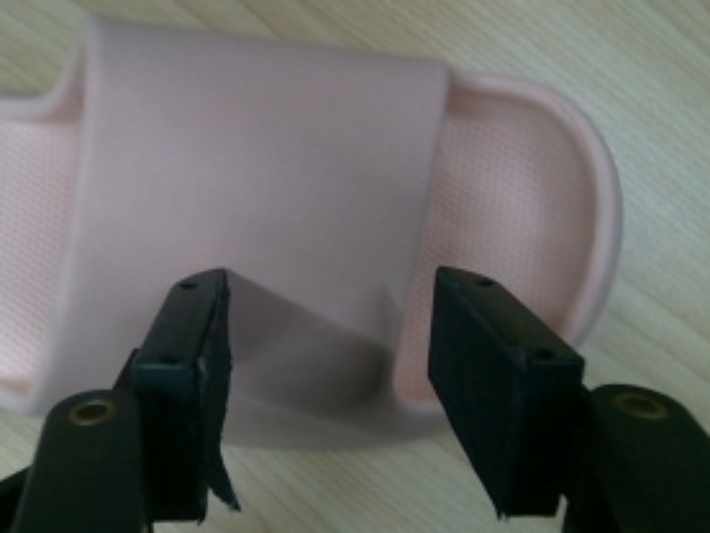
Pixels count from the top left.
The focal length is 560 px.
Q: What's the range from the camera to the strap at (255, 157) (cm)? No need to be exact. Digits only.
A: 11
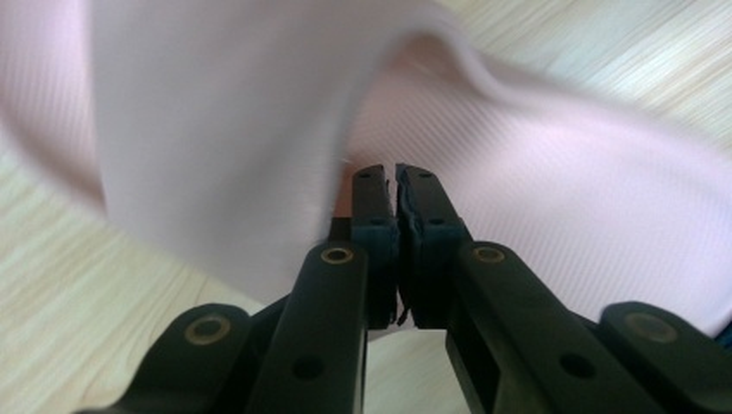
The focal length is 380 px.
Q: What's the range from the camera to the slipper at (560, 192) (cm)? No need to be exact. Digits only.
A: 15
